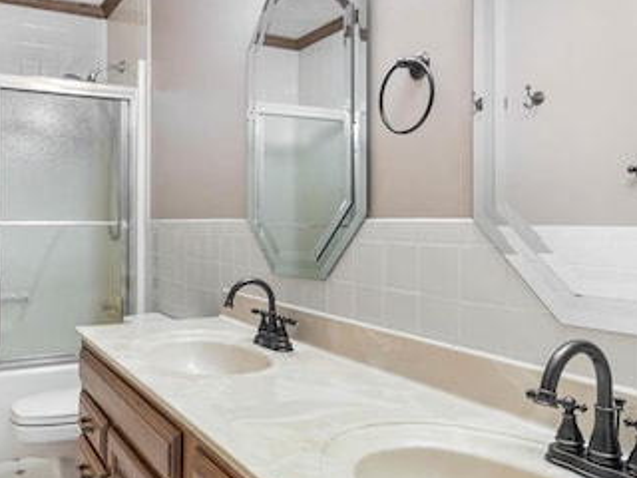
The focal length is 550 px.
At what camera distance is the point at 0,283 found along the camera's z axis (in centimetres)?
242

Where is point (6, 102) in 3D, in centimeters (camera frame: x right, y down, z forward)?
(-151, -67, 241)

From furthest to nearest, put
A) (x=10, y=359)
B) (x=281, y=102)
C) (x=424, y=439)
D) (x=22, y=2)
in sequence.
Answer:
(x=22, y=2), (x=10, y=359), (x=281, y=102), (x=424, y=439)

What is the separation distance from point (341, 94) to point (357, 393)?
0.76m

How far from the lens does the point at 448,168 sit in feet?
4.03

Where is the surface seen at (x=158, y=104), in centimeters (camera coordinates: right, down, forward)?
(-79, -66, 258)

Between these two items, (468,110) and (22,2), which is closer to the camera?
(468,110)

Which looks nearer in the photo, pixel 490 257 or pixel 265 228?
pixel 490 257

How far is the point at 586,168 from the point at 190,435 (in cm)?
81

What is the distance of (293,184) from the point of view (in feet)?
5.44

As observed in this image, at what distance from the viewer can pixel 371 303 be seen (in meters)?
1.38

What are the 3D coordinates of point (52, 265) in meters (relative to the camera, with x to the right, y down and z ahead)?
(-1.35, 0.14, 2.59)

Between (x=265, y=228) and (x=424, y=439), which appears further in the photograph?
(x=265, y=228)

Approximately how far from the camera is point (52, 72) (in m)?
3.11

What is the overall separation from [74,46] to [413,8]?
264 cm

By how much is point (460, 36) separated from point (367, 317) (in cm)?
66

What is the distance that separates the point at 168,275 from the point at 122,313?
493 mm

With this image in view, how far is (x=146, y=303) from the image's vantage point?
2742 millimetres

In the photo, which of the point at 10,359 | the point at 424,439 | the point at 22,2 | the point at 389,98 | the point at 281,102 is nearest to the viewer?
the point at 424,439

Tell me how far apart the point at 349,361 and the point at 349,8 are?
0.89 meters

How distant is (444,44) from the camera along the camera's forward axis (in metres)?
1.23

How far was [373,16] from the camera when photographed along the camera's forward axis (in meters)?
1.39

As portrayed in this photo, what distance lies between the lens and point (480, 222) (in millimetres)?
1147
